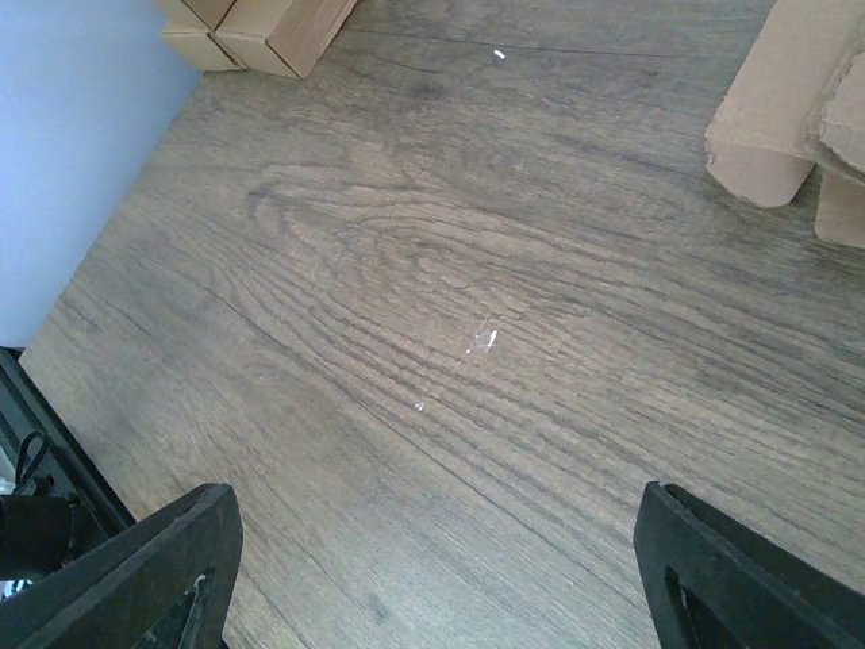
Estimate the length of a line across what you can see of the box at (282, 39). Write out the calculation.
Physical size ≈ 11.6 cm
Opposite edges: (218, 39), (331, 39)
Size in the image = 331 - 218 = 113 px
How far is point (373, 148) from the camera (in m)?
0.438
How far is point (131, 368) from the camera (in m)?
0.488
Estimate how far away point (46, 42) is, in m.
0.548
